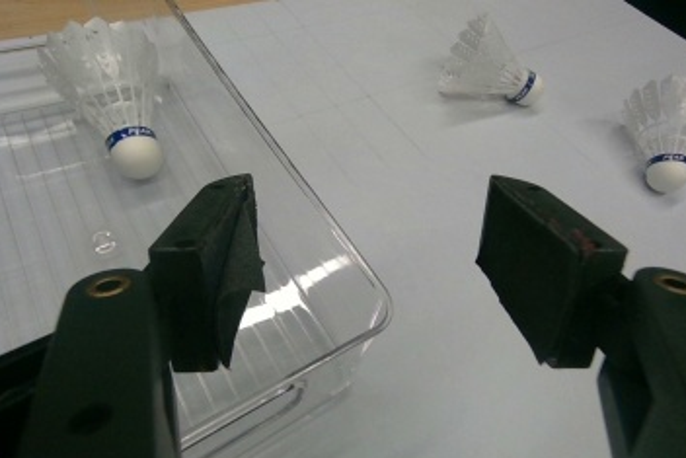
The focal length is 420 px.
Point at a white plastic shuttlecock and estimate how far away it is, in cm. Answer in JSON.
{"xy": [98, 55], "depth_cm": 22.4}
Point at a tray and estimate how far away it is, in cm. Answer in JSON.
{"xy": [45, 221], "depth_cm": 22.2}
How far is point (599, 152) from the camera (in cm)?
33.0
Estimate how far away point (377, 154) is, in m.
0.290
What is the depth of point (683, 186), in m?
0.299
